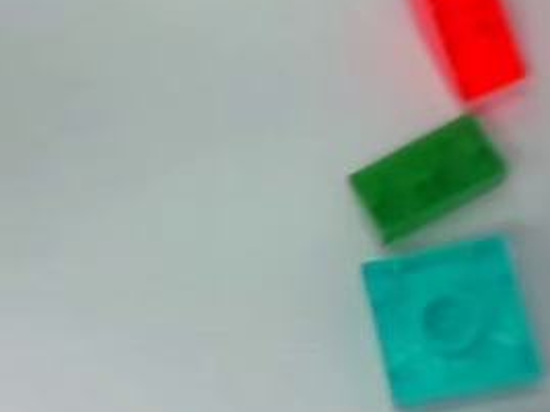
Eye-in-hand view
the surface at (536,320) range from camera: 27.8cm
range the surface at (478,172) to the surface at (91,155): 9.2cm
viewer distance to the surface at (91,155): 30.0cm
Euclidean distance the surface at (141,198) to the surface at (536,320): 9.5cm
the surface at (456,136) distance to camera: 28.5cm
